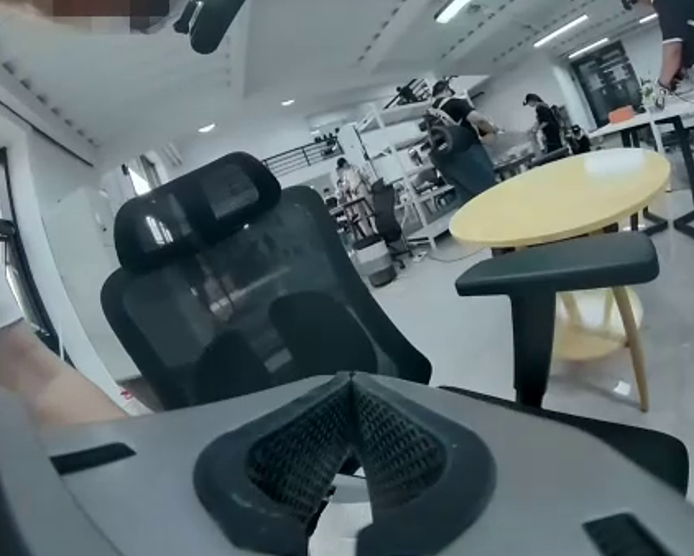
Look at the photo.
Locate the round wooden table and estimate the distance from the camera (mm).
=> column 578, row 201, 363 millimeters
